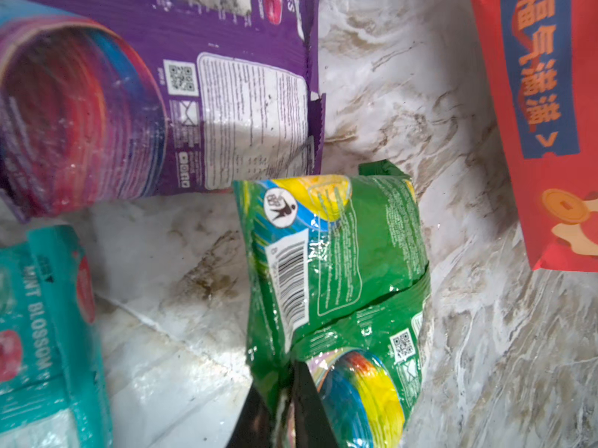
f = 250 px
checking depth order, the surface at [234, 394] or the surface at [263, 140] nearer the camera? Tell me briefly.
The surface at [263, 140], it seems.
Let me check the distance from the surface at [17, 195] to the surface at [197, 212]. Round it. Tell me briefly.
I get 7 centimetres.
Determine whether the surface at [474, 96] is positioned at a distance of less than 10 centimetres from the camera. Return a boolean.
False
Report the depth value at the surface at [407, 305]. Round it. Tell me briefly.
The surface at [407, 305] sits about 11 centimetres away.
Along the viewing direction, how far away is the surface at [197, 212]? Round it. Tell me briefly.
14 centimetres.
